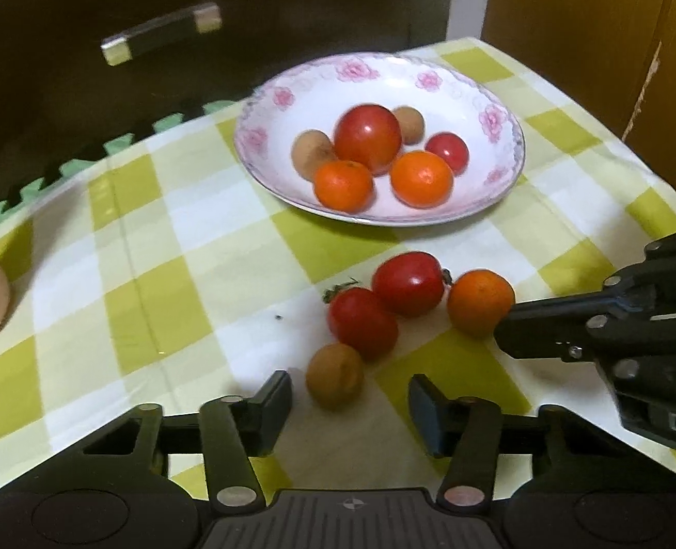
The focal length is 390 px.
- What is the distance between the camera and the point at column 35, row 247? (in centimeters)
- Approximately 22.0 cm
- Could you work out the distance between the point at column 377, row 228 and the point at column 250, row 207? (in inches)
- Approximately 3.1 in
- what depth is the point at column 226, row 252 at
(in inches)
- Approximately 8.4 in
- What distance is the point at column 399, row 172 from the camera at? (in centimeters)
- Approximately 20.3 cm
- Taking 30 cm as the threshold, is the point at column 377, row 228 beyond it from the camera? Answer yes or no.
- No
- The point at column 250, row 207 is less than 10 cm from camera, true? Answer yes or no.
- No
